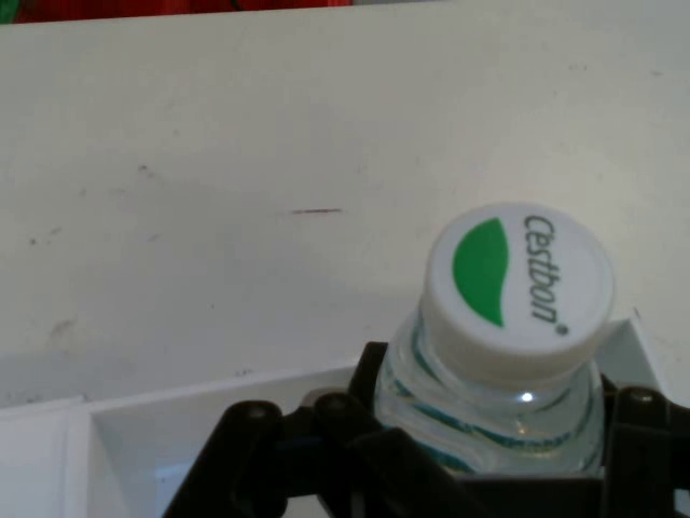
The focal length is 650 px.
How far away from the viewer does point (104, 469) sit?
22.6 cm

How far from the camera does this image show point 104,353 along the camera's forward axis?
0.32 m

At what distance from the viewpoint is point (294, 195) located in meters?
0.36

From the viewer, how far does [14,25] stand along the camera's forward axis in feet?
1.46

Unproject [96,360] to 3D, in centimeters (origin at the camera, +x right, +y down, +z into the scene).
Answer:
(-12.0, 5.0, 31.7)

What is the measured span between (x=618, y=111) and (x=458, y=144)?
9.6 centimetres

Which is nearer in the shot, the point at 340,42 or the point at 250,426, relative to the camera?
the point at 250,426

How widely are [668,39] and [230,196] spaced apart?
0.951 feet

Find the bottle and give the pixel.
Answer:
[507, 355]

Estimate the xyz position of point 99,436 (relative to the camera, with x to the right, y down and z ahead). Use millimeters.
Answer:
(-84, 61, 226)

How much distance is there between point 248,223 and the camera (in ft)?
1.16

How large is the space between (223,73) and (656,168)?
0.857ft

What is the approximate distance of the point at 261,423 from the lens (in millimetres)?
127

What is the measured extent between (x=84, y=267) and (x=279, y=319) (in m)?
0.11

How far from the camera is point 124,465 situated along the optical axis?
0.808 ft

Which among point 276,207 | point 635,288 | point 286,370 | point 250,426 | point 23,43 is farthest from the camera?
point 23,43

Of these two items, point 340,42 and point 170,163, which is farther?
point 340,42

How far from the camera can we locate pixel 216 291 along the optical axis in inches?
13.13
